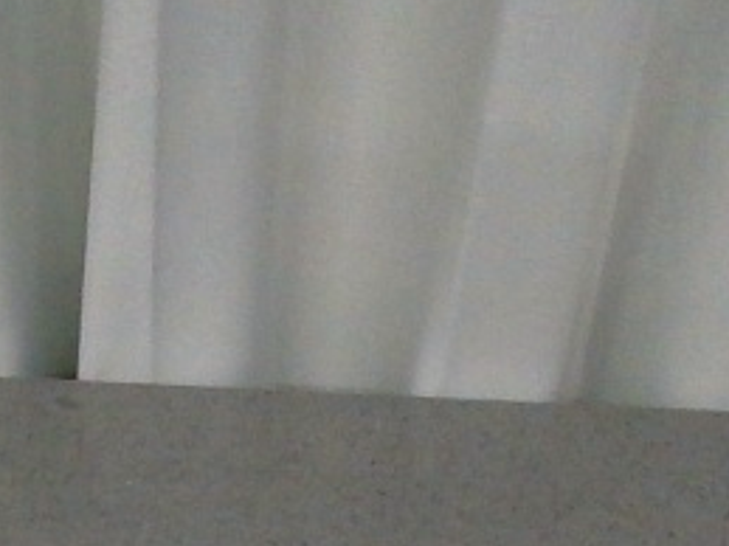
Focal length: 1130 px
From the camera, how far is the spot at pixel (544, 209), in millimeters?

627 mm

how far away is the spot at pixel (159, 406) from the spot at pixel (544, 209)
(in millimeters)

242 mm

Please give distance of the spot at pixel (49, 21) from the spot at pixel (477, 189). (in millimeters)

242 mm

distance camera the spot at pixel (254, 21)
(in millimeters)

572 mm

Is distance camera to the spot at pixel (364, 23) smaller than 300 mm? (Y/N)

N

From the spot at pixel (364, 23), how far is the spot at pixel (254, 21), in millimeters?

58 mm

Depth estimate for the spot at pixel (339, 105), please. (in millimeters)

612 mm

